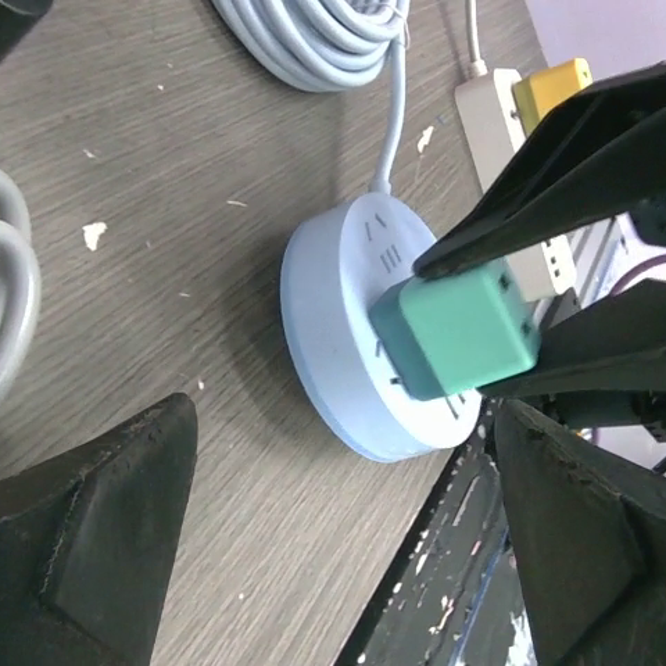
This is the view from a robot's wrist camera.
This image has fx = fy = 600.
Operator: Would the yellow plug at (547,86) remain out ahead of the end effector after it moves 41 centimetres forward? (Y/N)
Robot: N
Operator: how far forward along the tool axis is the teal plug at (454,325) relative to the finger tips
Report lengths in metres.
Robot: It's 0.046 metres.
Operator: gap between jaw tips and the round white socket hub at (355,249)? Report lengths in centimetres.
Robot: About 8.1 centimetres from the round white socket hub at (355,249).
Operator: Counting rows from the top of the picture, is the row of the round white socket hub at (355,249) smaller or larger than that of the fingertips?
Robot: The row number is smaller for the round white socket hub at (355,249).
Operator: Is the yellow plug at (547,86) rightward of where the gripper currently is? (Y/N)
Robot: Y
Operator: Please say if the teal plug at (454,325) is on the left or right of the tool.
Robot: Confirmed: right.
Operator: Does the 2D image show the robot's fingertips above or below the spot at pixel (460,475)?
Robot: The robot's fingertips appear above the spot at pixel (460,475) in the 2D image.
